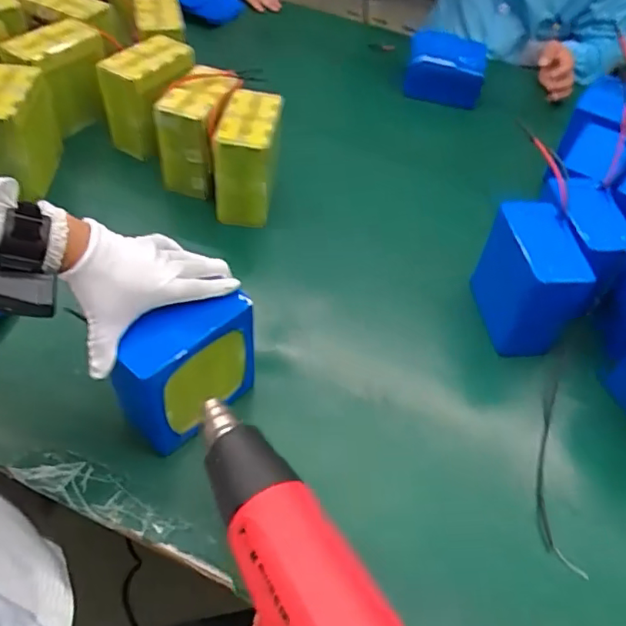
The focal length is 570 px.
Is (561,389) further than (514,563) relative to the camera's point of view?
Yes

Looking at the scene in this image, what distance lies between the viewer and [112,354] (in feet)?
1.677

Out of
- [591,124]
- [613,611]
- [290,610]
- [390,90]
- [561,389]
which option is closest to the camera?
[290,610]

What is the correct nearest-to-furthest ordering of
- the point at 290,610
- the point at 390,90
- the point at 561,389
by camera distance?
1. the point at 290,610
2. the point at 561,389
3. the point at 390,90

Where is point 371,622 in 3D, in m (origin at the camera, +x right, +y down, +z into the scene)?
(0.033, 0.177, 0.324)

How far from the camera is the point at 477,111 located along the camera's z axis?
46.85 inches

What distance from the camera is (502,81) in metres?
1.236

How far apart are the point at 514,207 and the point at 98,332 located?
1.721 ft

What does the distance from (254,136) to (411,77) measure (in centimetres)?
50.8

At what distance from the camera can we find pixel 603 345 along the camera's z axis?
0.684 metres

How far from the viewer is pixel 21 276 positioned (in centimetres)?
46.6

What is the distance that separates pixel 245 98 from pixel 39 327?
16.62 inches

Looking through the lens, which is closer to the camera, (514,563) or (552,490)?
(514,563)

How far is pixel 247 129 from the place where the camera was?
766mm

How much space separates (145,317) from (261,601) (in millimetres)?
288

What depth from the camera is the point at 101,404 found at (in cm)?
65.9

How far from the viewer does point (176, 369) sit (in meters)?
0.540

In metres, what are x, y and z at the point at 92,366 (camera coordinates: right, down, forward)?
(-0.200, 0.049, 0.514)

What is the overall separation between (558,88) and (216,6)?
0.765 m

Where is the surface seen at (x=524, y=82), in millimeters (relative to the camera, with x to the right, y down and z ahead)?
(461, -502, 1236)

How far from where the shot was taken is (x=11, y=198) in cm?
47.7

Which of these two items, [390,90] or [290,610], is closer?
[290,610]

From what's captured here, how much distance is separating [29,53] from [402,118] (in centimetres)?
71.7
